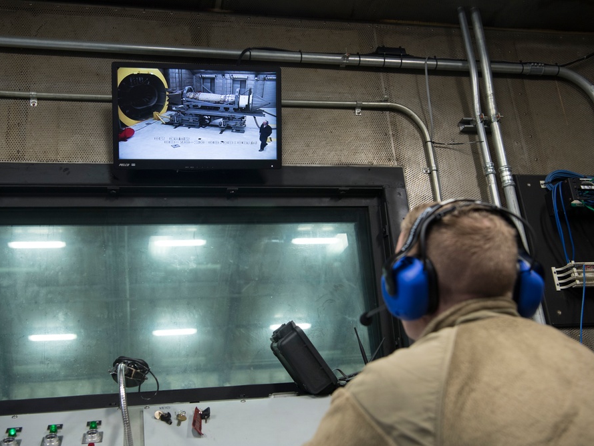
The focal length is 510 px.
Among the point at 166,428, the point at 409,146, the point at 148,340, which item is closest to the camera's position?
the point at 166,428

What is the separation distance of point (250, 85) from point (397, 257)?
63.8 inches

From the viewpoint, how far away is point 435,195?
8.97ft

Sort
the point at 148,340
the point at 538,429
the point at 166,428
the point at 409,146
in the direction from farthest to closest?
1. the point at 409,146
2. the point at 148,340
3. the point at 166,428
4. the point at 538,429

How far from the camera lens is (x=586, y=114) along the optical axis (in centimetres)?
311

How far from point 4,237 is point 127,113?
859mm

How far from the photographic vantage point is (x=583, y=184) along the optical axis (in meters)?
2.70

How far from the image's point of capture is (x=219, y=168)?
248 cm

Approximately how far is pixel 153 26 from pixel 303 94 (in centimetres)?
92

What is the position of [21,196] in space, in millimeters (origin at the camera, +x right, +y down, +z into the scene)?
(-1354, -131, 2457)

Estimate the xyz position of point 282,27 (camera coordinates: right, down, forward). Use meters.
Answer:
(-0.09, -1.15, 2.99)

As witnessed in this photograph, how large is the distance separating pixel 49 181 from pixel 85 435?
47.3 inches

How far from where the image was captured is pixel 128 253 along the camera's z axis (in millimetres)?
2508

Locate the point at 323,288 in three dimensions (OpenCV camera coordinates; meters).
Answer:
(0.14, 0.34, 2.62)

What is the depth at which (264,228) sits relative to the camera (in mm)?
2674

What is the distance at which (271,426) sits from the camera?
6.71 feet

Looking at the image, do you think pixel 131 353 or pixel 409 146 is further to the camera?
pixel 409 146

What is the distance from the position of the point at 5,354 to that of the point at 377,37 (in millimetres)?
2634

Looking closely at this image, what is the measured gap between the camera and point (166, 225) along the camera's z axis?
260 centimetres

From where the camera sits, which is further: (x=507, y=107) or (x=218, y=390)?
(x=507, y=107)

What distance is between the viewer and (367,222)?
2.75 m

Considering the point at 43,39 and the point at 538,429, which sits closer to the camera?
the point at 538,429

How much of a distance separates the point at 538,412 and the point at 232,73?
2.08 metres
